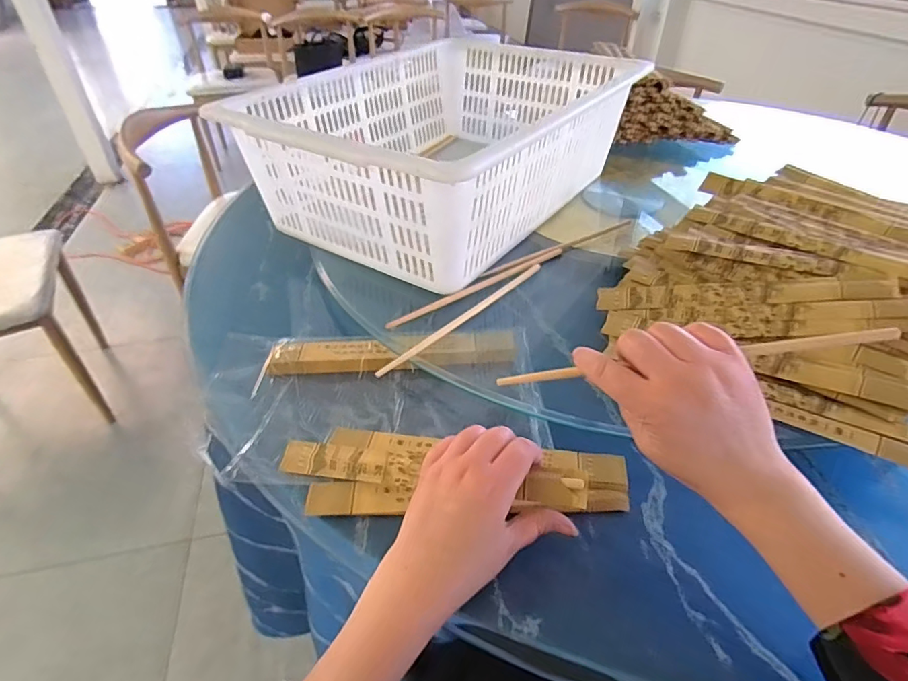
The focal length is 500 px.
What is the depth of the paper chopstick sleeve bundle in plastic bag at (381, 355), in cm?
52.2
